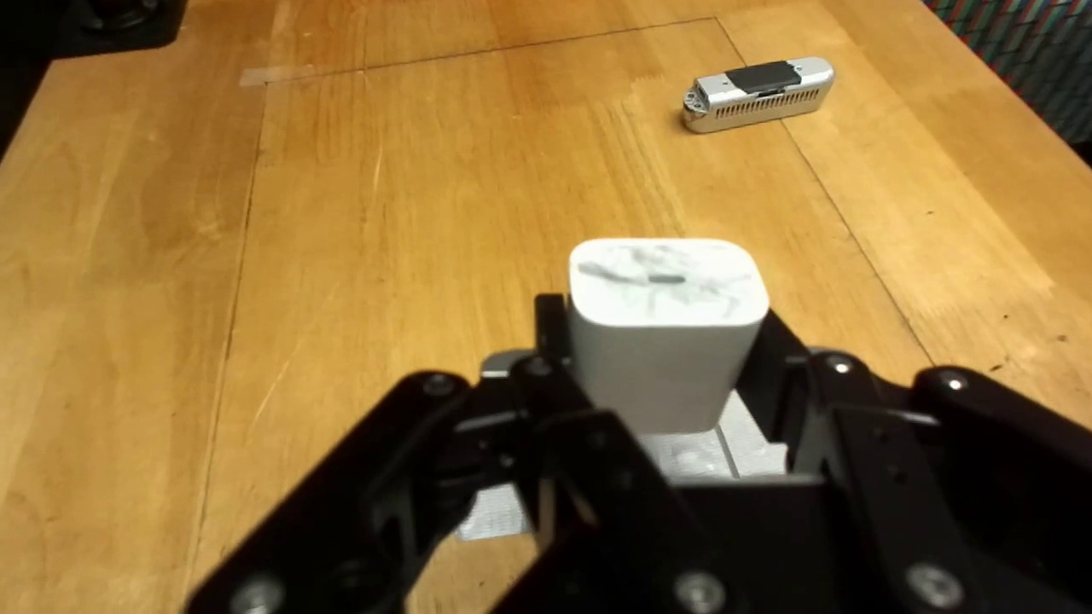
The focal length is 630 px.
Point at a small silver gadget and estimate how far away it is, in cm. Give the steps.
Location: (763, 92)
Opposite edges: (683, 108), (833, 78)
Apparent size = √((833 - 683)² + (108 - 78)²) = 153 px
Physical size ≈ 8.8 cm
Depth = focal length · physical size / apparent size = 630 · 8.8 / 153 = 36.2 cm
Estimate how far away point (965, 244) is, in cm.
31.2
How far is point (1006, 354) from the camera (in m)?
0.274
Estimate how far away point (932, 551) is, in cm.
7.6
